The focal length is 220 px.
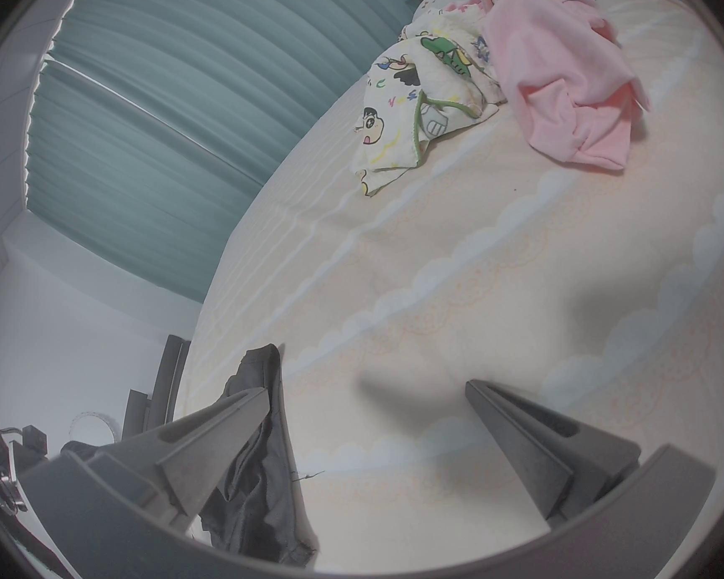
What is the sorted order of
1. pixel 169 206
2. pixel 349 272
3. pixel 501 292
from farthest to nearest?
1. pixel 169 206
2. pixel 349 272
3. pixel 501 292

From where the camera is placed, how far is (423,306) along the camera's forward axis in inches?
4.44

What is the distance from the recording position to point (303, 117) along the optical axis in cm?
111.3

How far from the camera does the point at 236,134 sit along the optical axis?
1.08 meters

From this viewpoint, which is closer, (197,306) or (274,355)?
(274,355)

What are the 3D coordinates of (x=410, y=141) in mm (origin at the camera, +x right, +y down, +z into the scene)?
(39, -119, 151)

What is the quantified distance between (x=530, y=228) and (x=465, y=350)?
0.216 feet

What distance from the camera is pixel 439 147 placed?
0.500 ft

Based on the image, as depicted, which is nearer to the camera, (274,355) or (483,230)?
(483,230)

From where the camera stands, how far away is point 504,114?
0.12 meters

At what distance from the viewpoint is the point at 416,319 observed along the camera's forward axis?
11.3 cm

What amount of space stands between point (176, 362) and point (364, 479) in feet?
8.06

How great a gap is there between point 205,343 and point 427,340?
62.1cm

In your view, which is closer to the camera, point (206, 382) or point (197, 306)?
point (206, 382)

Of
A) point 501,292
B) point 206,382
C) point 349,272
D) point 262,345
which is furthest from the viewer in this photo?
point 206,382

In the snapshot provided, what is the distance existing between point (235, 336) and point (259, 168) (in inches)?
56.41

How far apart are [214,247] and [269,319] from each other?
6.516 feet

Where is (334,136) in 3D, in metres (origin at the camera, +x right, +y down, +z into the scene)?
(-0.061, -0.337, 0.414)

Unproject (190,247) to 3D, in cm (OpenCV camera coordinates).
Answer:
(-158.6, -37.8, 165.7)

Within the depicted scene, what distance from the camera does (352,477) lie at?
96 mm

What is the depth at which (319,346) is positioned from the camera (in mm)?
160

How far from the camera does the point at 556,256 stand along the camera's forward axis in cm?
7.4

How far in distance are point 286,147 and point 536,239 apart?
159.0 cm
